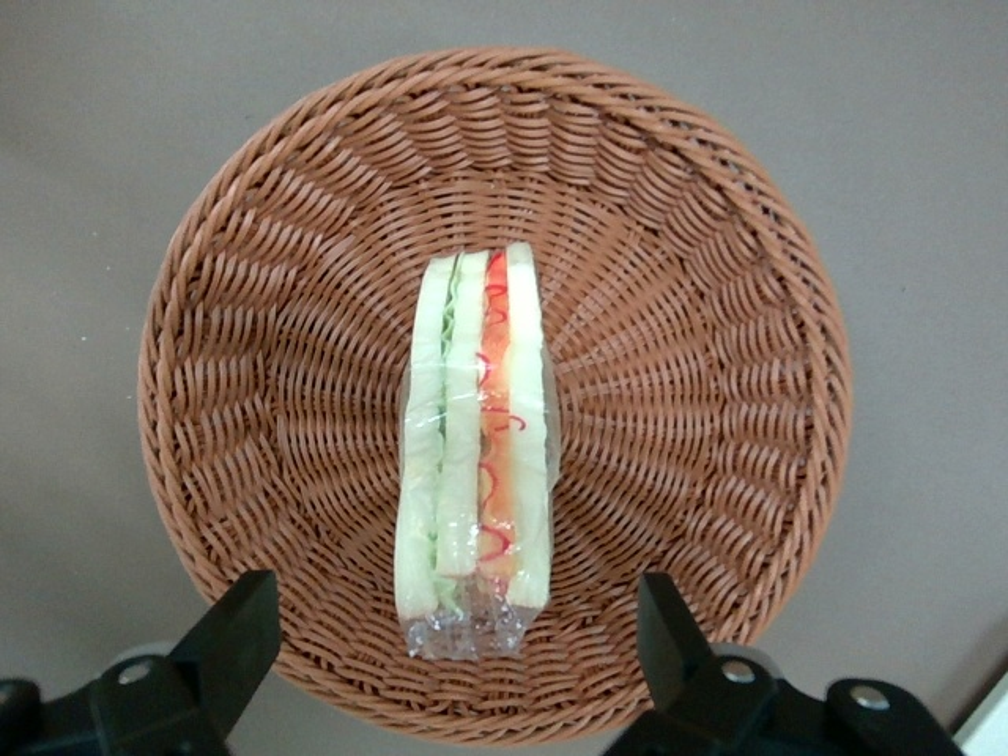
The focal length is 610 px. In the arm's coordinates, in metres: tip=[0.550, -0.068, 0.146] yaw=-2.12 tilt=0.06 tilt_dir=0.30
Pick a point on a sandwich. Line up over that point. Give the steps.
Sandwich: pixel (474, 446)
Where the gripper would land: (470, 551)
Offset right in the image: about 0.000 m
Offset up in the image: about 0.027 m
Image right, in the arm's axes = (cos(yaw), sin(yaw)) = (cos(-2.12), sin(-2.12)) = (-0.522, -0.853)
Image up, in the arm's axes = (-sin(yaw), cos(yaw)) = (0.853, -0.522)
Move = offset right * image right + offset up * image up = 0.000 * (-0.522, -0.853) + 0.027 * (0.853, -0.522) = (0.023, -0.014) m
Target = tip + move = (0.550, -0.068) + (0.023, -0.014) = (0.573, -0.082) m
Length of the move = sqrt(0.023^2 + (-0.014)^2) = 0.027 m
Lined up before the move (within 0.02 m)? 0.027 >= 0.02, so no
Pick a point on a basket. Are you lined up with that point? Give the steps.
Basket: pixel (707, 284)
Where the gripper would land: (470, 551)
Offset right in the image: about 0.098 m
Offset up in the image: about 0.082 m
Image right, in the arm's axes = (cos(yaw), sin(yaw)) = (cos(-2.12), sin(-2.12)) = (-0.522, -0.853)
Image up, in the arm's axes = (-sin(yaw), cos(yaw)) = (0.853, -0.522)
Move = offset right * image right + offset up * image up = 0.098 * (-0.522, -0.853) + 0.082 * (0.853, -0.522) = (0.019, -0.126) m
Target = tip + move = (0.550, -0.068) + (0.019, -0.126) = (0.569, -0.194) m
Length of the move = sqrt(0.019^2 + (-0.126)^2) = 0.127 m
Lined up (within 0.02 m)? 0.127 >= 0.02, so no
